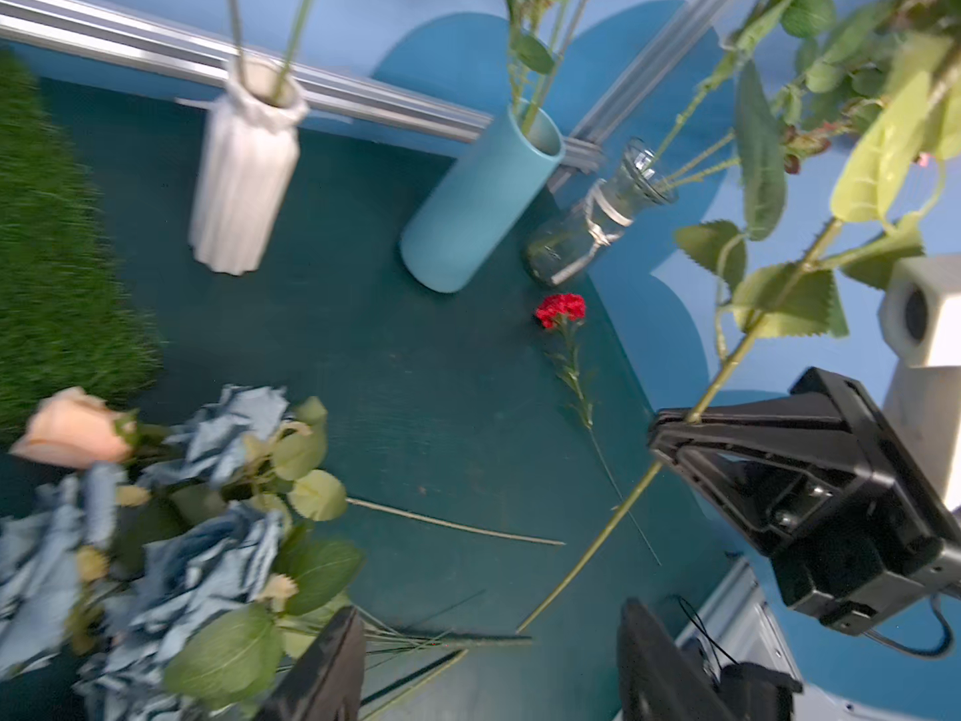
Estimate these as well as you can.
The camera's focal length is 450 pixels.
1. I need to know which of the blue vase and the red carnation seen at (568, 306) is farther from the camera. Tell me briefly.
the red carnation
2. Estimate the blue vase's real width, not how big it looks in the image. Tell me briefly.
Around 3.3 in, I'd say.
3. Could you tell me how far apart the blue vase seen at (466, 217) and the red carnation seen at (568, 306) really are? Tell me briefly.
Straight line: 8.3 in.
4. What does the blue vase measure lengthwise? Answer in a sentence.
I make the blue vase about 8.6 in.
